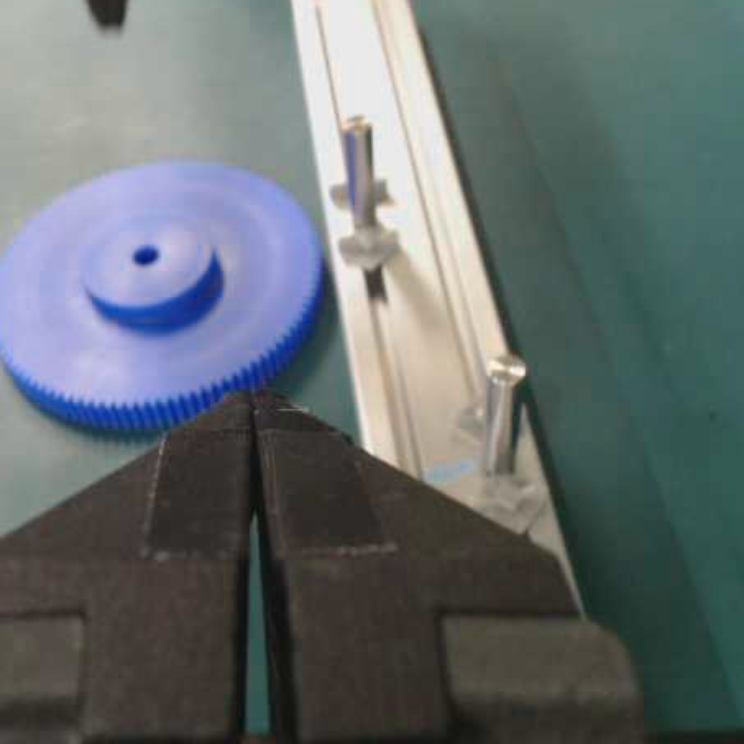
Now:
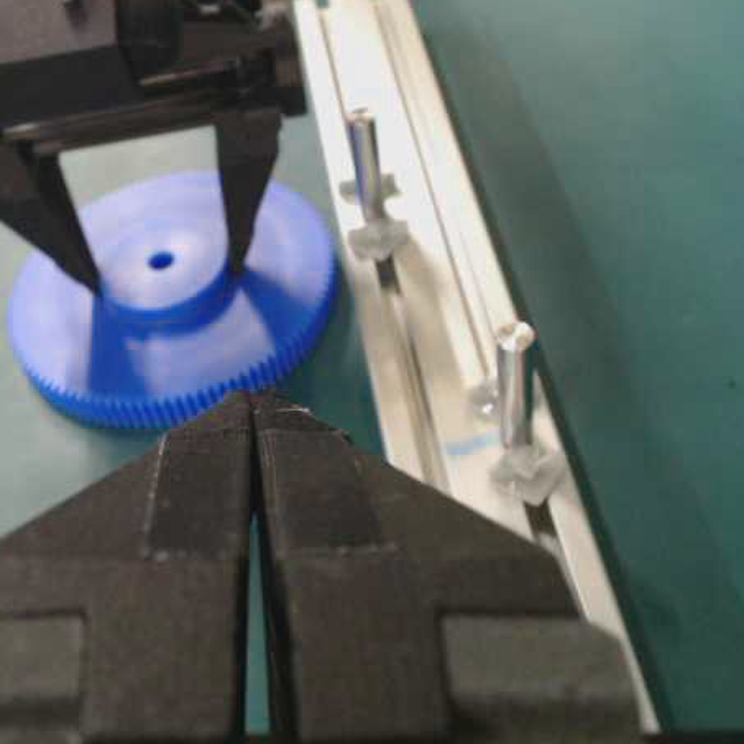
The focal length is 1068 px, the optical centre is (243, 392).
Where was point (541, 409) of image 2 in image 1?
[526, 437]
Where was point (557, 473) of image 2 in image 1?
[539, 505]
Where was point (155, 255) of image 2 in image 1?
[140, 249]
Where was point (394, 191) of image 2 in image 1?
[387, 198]
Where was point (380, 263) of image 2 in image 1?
[368, 273]
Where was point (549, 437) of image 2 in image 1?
[532, 467]
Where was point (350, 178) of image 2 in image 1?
[342, 182]
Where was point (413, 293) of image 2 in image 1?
[400, 305]
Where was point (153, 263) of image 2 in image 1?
[138, 258]
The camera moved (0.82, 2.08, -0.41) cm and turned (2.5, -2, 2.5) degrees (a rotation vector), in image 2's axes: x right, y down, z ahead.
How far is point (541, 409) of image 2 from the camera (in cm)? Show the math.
Same point in image 1: (526, 437)
Lens distortion: small
With the camera's turn undone = (526, 437) rotated by (-2.5, 2, -2.5) degrees = (570, 471)
Shift in y = 471 - 409 = 62 px
Pixels from centre = 471 - 392 = 79 px
Depth = (focal length * move down - pixels from centre * move ahead) / shift = (1068 * 2.08 - 79 * (-0.41)) / 62 = (2221.44 - (-32.39)) / 62 = 2253.83 / 62 = 36.4 cm
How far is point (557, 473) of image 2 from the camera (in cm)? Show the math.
Same point in image 1: (539, 505)
Lens distortion: small
With the camera's turn undone = (539, 505) rotated by (-2.5, 2, -2.5) degrees = (587, 540)
Shift in y = 540 - 473 = 67 px
Pixels from centre = 540 - 392 = 148 px
Depth = (focal length * move down - pixels from centre * move ahead) / shift = (1068 * 2.08 - 148 * (-0.41)) / 67 = (2221.44 - (-60.68)) / 67 = 2282.12 / 67 = 34.1 cm
